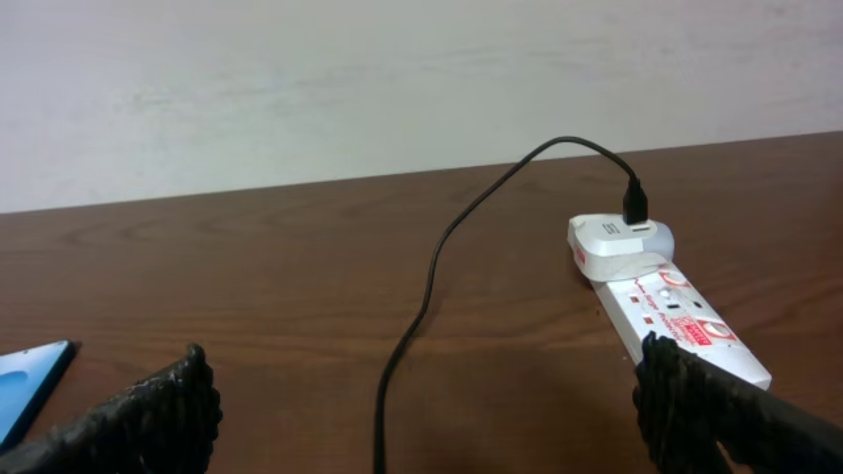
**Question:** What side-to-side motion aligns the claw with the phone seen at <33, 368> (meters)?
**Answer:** 0.319 meters left

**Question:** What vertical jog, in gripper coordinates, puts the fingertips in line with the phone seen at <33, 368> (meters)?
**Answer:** 0.175 meters down

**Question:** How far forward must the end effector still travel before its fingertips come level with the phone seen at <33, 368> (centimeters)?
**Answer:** around 19.9 centimeters

